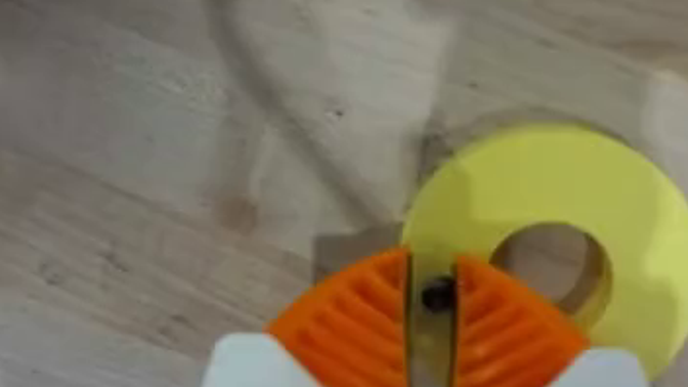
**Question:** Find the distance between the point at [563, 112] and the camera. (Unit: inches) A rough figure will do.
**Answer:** The estimated depth of the point at [563, 112] from the camera is 8 in.

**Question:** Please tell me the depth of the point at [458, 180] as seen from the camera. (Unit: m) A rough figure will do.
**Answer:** Along the camera's viewing axis, the point at [458, 180] is 0.20 m out.

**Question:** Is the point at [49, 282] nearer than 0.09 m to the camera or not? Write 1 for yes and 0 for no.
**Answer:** 0

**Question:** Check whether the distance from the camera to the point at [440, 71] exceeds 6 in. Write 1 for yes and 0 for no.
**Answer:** 1

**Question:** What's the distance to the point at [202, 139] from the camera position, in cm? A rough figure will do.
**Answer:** The point at [202, 139] has a depth from the camera of 22 cm.

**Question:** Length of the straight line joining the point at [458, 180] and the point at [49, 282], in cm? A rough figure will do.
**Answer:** As the crow flies, the point at [458, 180] to the point at [49, 282] is 13 cm.

